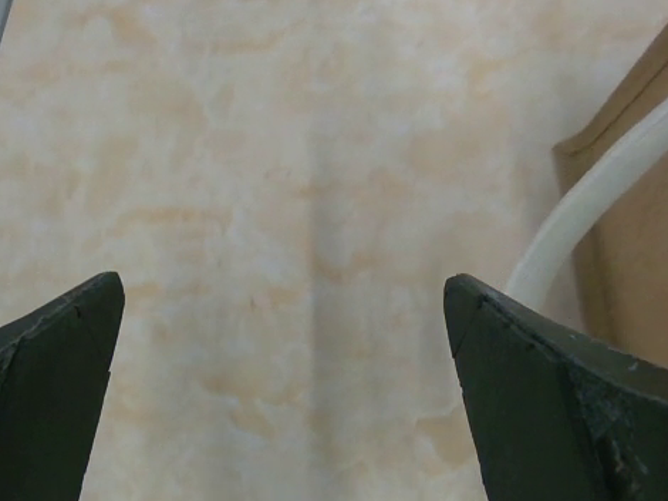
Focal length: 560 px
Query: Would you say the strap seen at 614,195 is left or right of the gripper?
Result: right
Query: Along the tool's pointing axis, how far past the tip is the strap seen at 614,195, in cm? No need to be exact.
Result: about 3 centimetres
